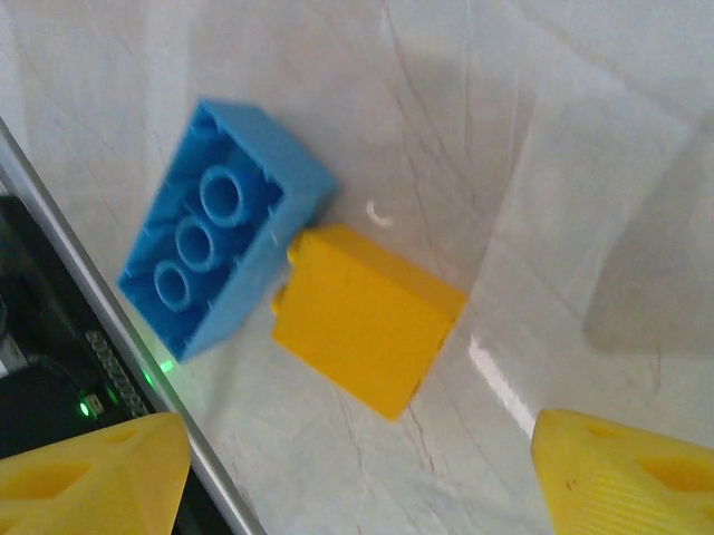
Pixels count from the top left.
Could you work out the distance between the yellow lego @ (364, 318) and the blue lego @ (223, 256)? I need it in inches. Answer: 1.6
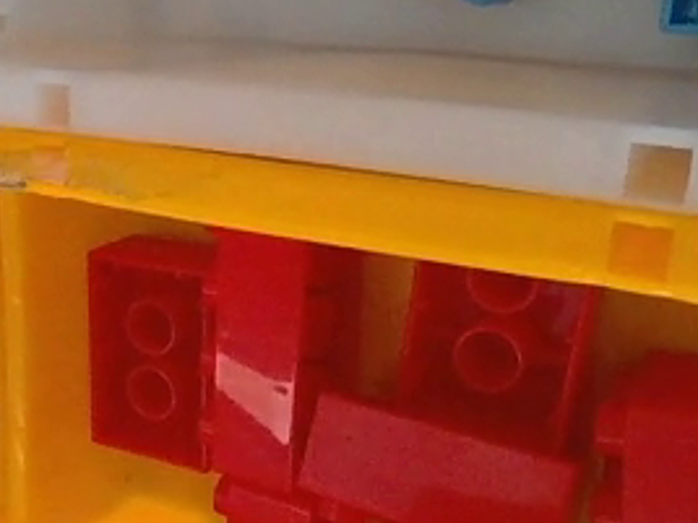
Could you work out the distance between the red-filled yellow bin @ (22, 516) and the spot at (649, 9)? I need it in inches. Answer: 6.6
